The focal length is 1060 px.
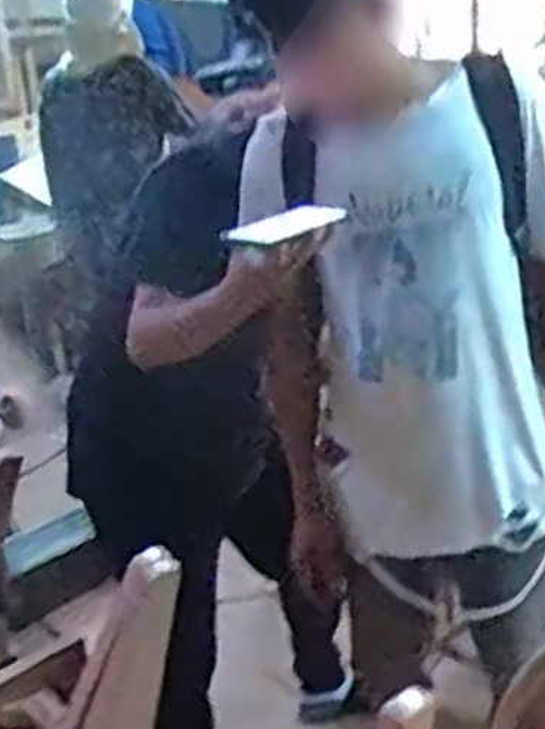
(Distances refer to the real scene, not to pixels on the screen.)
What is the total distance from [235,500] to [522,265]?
2.391 ft

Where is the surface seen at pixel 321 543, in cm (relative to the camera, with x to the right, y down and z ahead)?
(7.4, 26.6, 159.4)

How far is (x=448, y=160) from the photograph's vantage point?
4.432ft

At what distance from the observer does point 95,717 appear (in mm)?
1301

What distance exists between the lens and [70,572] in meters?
2.705

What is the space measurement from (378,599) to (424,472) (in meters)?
0.716

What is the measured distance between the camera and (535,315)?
1.430 metres

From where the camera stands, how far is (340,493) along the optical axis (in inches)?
60.88

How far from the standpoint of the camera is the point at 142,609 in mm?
1302

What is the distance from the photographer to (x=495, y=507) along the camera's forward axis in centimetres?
144.1

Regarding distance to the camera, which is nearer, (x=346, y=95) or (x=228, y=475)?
(x=346, y=95)

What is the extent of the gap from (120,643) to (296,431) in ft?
1.894

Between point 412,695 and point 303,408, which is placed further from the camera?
point 303,408

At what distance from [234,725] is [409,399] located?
120.6 cm

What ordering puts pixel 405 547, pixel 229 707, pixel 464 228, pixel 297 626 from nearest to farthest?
pixel 464 228 → pixel 405 547 → pixel 297 626 → pixel 229 707

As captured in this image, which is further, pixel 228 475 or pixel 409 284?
pixel 228 475

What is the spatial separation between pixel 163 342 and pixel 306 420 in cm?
38.0

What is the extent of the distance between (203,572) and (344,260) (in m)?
0.736

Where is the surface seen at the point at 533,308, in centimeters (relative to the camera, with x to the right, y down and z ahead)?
(35.7, -7.7, 142.1)

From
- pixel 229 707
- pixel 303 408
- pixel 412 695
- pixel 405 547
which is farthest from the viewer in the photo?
pixel 229 707

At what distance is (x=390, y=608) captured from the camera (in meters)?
2.128

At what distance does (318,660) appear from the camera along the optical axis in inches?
85.80

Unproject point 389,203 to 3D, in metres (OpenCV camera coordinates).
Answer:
(0.156, -0.215, 1.396)
